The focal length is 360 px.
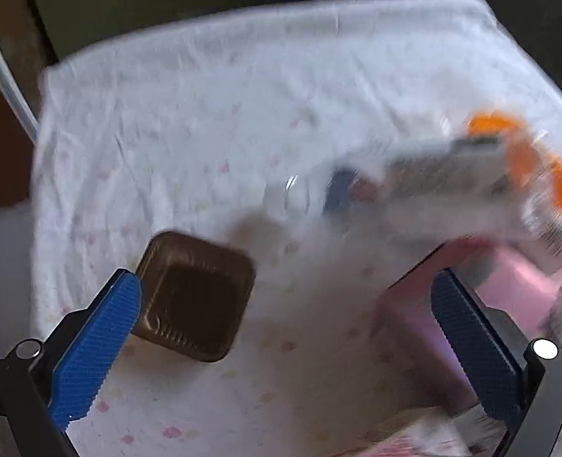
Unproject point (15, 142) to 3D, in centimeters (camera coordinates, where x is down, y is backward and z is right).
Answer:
(-22.2, -82.2, -78.3)

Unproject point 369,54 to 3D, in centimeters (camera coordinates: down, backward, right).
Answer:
(-18.2, -34.1, 9.5)

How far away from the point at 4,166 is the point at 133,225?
3.332ft

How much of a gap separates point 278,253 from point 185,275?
0.209ft

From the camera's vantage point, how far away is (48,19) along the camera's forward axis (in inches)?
38.71

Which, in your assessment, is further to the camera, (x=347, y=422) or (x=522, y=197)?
(x=347, y=422)

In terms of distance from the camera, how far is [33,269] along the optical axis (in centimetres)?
21.8

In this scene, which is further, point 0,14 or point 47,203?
point 0,14

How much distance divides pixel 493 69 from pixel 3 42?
110.0 centimetres

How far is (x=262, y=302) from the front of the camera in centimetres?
21.8

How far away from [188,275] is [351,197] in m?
0.119

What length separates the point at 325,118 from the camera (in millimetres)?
292

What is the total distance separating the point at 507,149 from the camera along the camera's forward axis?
0.137 metres

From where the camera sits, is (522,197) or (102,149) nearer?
(522,197)

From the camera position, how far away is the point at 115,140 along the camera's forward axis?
0.906ft

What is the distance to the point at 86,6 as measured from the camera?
1.023 meters

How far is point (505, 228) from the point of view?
14.3 centimetres

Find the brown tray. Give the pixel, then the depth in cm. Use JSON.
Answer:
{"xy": [194, 295], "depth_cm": 19.8}
